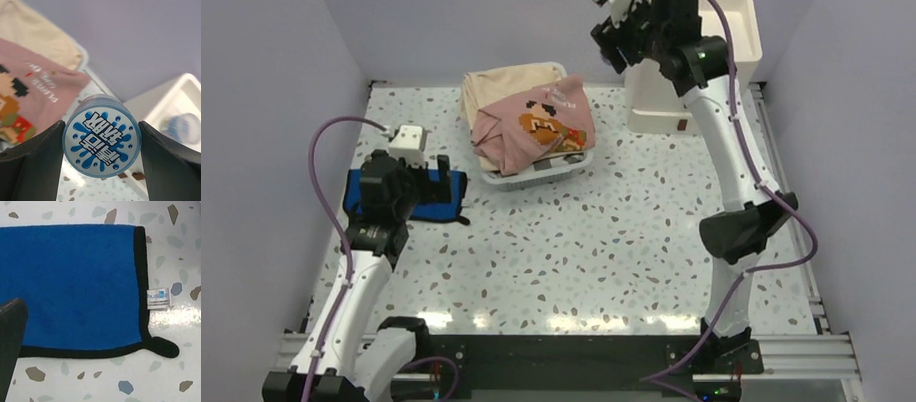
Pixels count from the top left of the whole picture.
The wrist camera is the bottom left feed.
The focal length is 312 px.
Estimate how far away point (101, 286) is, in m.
0.334
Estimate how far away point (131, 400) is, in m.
0.307
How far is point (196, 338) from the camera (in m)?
0.326
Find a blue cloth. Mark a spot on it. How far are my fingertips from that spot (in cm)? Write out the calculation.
Where the fingertips would meet: pixel (115, 306), depth ≈ 14.8 cm
Blue cloth: pixel (8, 281), depth ≈ 33.7 cm
Forward = object depth − fingertip depth = 33.7 − 14.8 = 18.9 cm
Right of the fingertips ≈ -12.7 cm
Down from the fingertips ≈ 0.4 cm
Straight-line distance = √(forward² + right² + down²) = √(18.9² + (-12.7)² + 0.4²) = 22.8 cm
